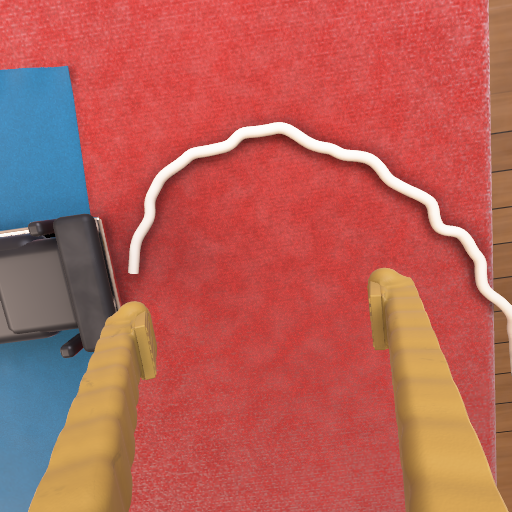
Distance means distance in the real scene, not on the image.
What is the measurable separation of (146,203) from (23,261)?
0.176 meters

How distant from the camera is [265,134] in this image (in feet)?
1.619

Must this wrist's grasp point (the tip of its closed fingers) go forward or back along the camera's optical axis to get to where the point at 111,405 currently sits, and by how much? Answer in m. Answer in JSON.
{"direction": "back", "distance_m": 0.110}

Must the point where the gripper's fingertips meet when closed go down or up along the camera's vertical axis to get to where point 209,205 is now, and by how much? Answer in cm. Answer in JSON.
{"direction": "up", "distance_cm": 11.6}

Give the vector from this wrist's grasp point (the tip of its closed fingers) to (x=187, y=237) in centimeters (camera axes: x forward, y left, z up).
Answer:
(30.6, 11.0, 6.7)

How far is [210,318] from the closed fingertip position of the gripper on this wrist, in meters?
0.345

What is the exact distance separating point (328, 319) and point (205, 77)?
0.412m

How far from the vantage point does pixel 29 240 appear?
1.501ft

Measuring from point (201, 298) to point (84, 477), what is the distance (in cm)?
47.0

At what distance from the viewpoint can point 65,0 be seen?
0.478 metres

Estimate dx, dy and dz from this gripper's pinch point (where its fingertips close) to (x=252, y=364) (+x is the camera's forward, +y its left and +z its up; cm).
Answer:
(34.4, 0.9, -14.3)

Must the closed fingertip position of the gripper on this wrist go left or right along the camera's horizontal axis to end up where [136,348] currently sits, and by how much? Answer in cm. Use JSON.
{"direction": "left", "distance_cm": 6.9}

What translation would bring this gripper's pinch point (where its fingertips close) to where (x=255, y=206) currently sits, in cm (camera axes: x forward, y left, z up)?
(29.6, 0.4, 11.4)

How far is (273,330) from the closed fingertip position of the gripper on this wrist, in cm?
34.4

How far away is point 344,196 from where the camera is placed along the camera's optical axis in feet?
1.714

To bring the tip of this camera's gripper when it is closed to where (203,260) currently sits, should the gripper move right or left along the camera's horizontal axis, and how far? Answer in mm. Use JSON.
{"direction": "left", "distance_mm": 86}

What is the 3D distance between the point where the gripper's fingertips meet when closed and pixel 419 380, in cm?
13.2

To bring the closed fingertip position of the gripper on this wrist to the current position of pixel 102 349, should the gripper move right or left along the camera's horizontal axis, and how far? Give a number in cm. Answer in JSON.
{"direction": "left", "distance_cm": 7.9}

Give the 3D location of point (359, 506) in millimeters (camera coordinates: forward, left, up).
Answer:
(623, -188, -454)

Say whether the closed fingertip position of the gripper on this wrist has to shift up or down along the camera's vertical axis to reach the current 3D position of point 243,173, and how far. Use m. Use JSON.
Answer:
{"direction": "up", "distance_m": 0.163}
